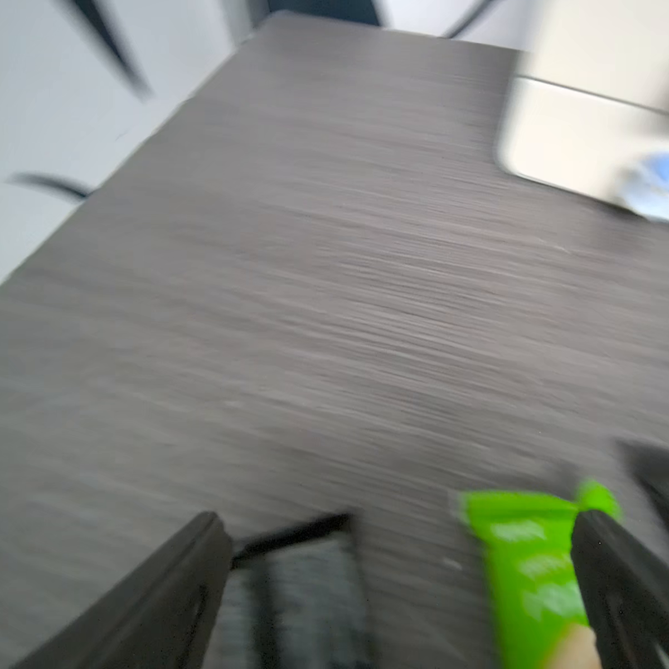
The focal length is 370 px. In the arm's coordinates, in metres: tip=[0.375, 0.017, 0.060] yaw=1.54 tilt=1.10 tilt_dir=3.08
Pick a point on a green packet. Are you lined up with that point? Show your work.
Green packet: at (522, 523)
Where the gripper would land if lowered vertically: (382, 559)
Offset right in the picture ≈ 0.048 m
Offset up in the picture ≈ 0.008 m
Picture right, in the arm's axes = (cos(yaw), sin(yaw)) = (cos(1.54), sin(1.54)) = (0.031, 1.000)
Picture up, in the arm's axes = (-sin(yaw), cos(yaw)) = (-1.000, 0.031)
Move = offset right × picture right + offset up × picture up = 0.048 × (0.031, 1.000) + 0.008 × (-1.000, 0.031) = (-0.007, 0.048) m
New position = tip + move = (0.375, 0.017) + (-0.007, 0.048) = (0.368, 0.065) m
Distance to move = √((-0.007)² + 0.048²) = 0.049 m
Lined up (within 0.02 m)? 0.049 ≥ 0.02, so no
